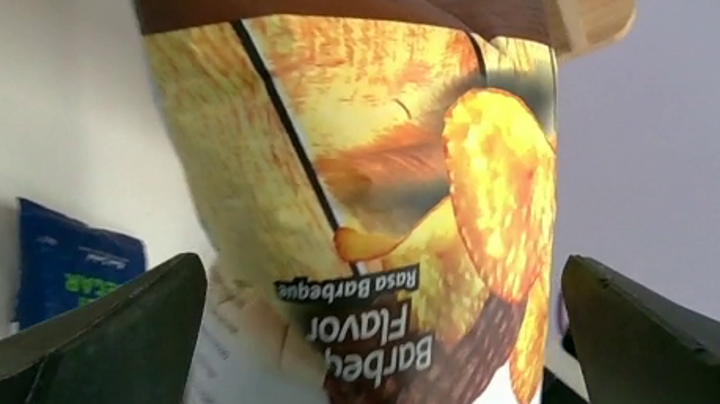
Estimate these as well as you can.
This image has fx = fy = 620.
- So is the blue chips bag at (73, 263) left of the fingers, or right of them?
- Going by the photo, left.
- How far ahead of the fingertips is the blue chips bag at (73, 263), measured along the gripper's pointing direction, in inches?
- Estimated 6.5 in.
